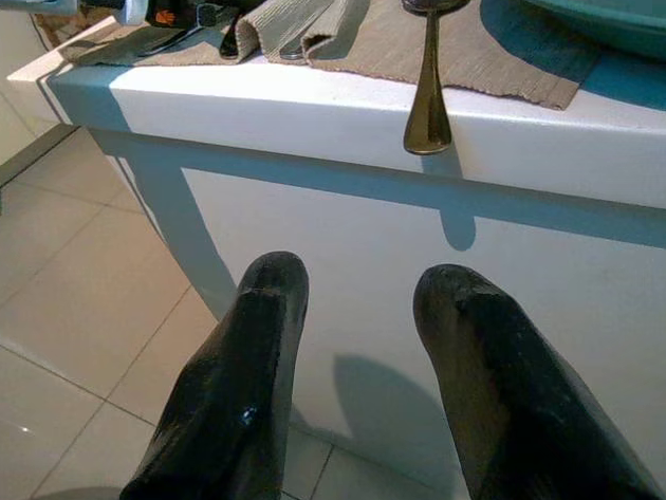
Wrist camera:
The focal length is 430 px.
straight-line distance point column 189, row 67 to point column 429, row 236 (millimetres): 182
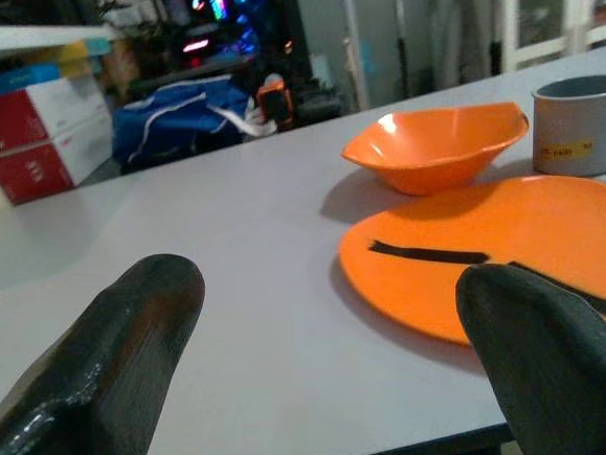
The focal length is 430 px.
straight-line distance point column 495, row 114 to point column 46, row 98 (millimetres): 807
